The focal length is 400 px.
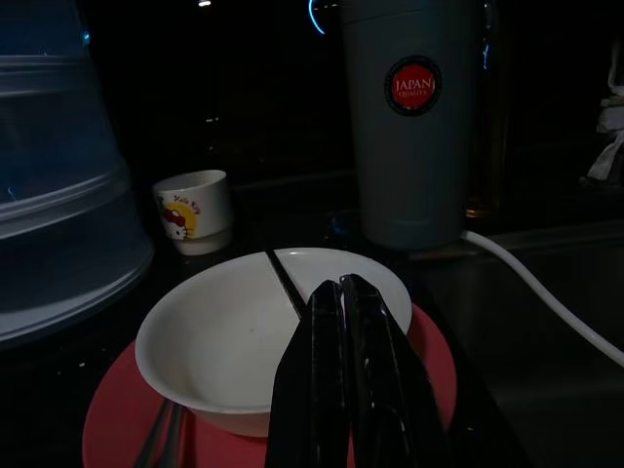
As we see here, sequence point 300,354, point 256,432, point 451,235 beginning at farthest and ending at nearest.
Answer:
point 451,235 → point 256,432 → point 300,354

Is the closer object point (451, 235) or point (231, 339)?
point (231, 339)

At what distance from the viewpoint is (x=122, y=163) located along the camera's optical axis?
0.414m

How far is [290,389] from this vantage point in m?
0.069

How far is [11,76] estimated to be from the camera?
1.013 ft

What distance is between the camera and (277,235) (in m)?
0.482

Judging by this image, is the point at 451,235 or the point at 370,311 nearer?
the point at 370,311

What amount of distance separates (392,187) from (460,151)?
71mm

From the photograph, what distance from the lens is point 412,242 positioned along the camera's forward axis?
405 millimetres

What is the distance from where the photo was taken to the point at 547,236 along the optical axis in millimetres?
446

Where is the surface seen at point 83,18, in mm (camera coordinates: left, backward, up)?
(228, -385, 208)

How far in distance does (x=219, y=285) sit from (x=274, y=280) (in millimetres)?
39

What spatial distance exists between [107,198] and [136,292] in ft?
0.319

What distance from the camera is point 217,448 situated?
19.9 centimetres

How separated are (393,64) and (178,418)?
11.88 inches

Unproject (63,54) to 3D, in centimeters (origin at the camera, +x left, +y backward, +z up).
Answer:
(23.8, -37.0, 16.6)

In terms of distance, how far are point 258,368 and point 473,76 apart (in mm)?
298

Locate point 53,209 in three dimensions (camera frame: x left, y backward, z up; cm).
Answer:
(22.9, -34.0, 1.9)

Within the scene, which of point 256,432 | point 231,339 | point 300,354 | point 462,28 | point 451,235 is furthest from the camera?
point 451,235

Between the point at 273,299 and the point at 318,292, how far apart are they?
198 mm

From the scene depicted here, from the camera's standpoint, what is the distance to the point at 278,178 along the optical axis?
51.9 centimetres

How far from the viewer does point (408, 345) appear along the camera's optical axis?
0.077 meters
